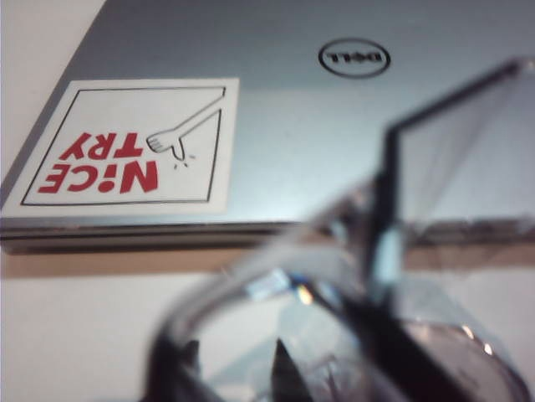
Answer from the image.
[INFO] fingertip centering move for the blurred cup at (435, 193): 2.9 inches to the right / 0.3 inches up.
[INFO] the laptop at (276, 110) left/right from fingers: 0.4 inches to the right.
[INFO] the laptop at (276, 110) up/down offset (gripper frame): 1.1 inches up.
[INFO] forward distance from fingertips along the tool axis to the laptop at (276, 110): 4.8 inches.
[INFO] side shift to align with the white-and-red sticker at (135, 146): 2.2 inches to the left.
